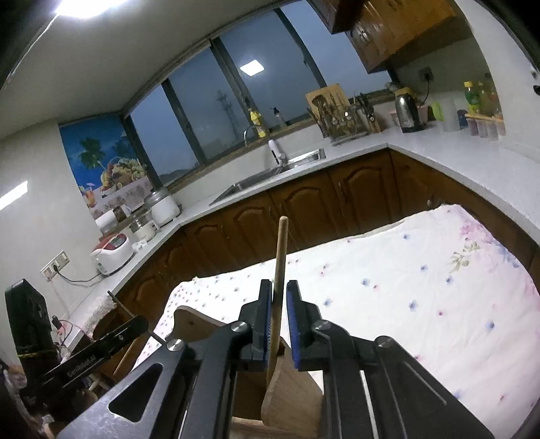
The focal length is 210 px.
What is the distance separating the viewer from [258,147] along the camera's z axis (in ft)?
5.206

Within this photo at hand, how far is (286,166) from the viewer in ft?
4.665

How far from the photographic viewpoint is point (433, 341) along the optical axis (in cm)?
17.2

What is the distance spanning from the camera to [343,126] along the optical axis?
1.253 m

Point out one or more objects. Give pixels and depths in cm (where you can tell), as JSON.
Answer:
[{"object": "wooden spatula", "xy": [279, 256]}, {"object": "holder", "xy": [192, 324], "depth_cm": 15.5}]

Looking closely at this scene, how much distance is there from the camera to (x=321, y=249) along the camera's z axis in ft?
1.432

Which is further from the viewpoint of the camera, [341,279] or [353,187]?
[353,187]

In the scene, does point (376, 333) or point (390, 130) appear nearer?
point (376, 333)

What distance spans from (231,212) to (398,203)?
1.031 metres

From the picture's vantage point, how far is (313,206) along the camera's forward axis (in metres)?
1.176

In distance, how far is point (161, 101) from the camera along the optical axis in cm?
161.9

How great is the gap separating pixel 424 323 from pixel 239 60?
6.850 ft

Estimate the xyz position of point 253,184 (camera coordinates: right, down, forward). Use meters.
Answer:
(-0.142, -0.316, 1.388)

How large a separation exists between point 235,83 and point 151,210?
1342 mm

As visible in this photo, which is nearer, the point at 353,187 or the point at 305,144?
the point at 353,187

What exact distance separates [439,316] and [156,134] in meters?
2.472

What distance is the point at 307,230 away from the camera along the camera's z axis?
1.251m

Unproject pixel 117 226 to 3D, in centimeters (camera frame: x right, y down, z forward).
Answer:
(-131.4, -3.9, 138.0)
